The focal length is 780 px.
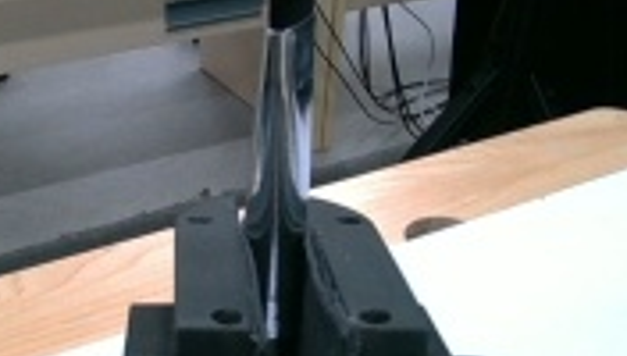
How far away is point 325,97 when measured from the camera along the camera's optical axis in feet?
5.836

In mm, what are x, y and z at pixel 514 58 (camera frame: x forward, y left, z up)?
(1502, -358, 215)

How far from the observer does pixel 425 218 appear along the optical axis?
1.579 ft

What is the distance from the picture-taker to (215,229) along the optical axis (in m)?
0.104

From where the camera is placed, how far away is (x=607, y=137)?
599 millimetres

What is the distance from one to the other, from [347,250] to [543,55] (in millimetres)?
1522

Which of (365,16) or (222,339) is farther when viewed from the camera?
(365,16)

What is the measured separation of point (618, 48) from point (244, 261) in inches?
64.51

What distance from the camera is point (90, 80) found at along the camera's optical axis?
211.0 centimetres

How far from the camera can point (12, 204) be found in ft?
5.091

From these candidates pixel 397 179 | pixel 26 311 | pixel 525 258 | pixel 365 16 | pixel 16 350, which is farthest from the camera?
pixel 365 16

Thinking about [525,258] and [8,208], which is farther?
[8,208]

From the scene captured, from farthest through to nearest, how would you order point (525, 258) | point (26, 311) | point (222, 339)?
point (525, 258) > point (26, 311) > point (222, 339)

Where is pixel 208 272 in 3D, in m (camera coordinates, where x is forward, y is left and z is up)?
(0.090, 0.013, -0.011)

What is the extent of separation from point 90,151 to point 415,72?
821 millimetres

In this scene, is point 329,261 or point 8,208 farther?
point 8,208

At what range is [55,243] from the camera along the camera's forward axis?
1.449m

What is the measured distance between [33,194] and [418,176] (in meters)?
1.255

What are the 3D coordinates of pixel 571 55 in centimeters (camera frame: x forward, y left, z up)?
(157.7, -48.0, 23.0)

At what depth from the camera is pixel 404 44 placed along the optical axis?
1.925 metres

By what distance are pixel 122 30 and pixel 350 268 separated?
142.0 centimetres

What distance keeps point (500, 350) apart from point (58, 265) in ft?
0.769

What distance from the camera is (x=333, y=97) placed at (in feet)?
5.916
